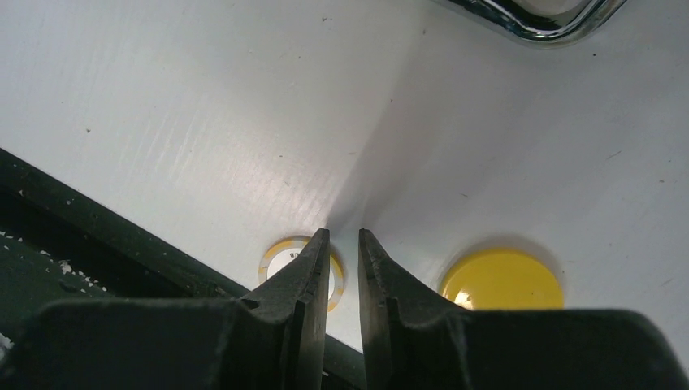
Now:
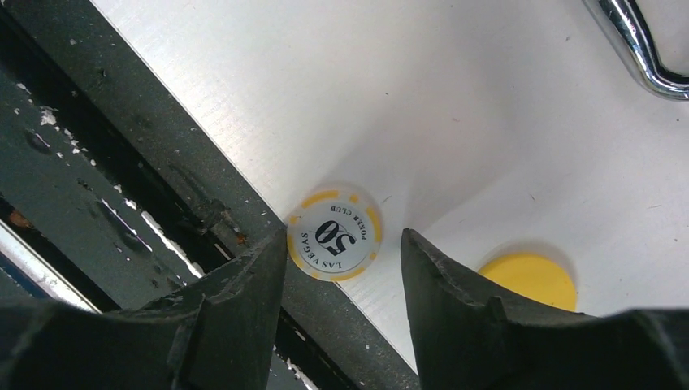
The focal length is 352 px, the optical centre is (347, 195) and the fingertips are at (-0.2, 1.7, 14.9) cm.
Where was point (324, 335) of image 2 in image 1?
[343, 368]
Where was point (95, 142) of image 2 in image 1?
[105, 271]
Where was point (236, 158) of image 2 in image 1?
[193, 253]
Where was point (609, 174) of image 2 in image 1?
[540, 141]
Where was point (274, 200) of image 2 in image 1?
[235, 267]
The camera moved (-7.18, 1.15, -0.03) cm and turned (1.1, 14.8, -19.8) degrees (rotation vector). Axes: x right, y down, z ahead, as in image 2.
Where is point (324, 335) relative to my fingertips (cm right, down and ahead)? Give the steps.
Same point in image 1: (343, 368)
Lens distortion: small
Corrected for the turn = (343, 368) rotated by (-1.1, -14.8, 19.8) degrees = (186, 358)
Parallax in x = 186 − 324 = -138 px
Pixels from centre = 186 − 347 = -161 px
Depth = (focal length × move right − pixels from centre × move ahead) / parallax = (352 × (-7.18) − (-161) × (-0.03)) / (-138) = (-2527.36 − 4.83) / (-138) = -2532.19 / (-138) = 18.3 cm
Right of the camera = (x − centre x) × depth / focal length = (324 − 347) × 18.3 / 352 = -1.2 cm
Down from the camera = (y − centre y) × depth / focal length = (335 − 195) × 18.3 / 352 = 7.3 cm
From the fingertips = (right, down, depth) − fingertips = (-1.2, 7.3, 18.3) − (-0.2, 1.7, 14.9) = (-1.0, 5.6, 3.4) cm
Would the fingertips close on that exact spot? no
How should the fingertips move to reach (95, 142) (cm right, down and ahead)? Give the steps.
Same point in image 1: (105, 271)
Lens distortion: small
Corrected for the turn = (105, 271) rotated by (-1.1, -14.8, 19.8) degrees = (-80, 171)
Parallax in x = -80 − 95 = -175 px
Pixels from centre = -80 − 347 = -427 px
Depth = (focal length × move right − pixels from centre × move ahead) / parallax = (352 × (-7.18) − (-427) × (-0.03)) / (-175) = (-2527.36 − 12.81) / (-175) = -2540.17 / (-175) = 14.5 cm
Right of the camera = (x − centre x) × depth / focal length = (95 − 347) × 14.5 / 352 = -10.4 cm
Down from the camera = (y − centre y) × depth / focal length = (142 − 195) × 14.5 / 352 = -2.2 cm
From the fingertips = (right, down, depth) − fingertips = (-10.4, -2.2, 14.5) − (-0.2, 1.7, 14.9) = (-10.2, -3.9, -0.4) cm
Would the fingertips close on that exact spot? no
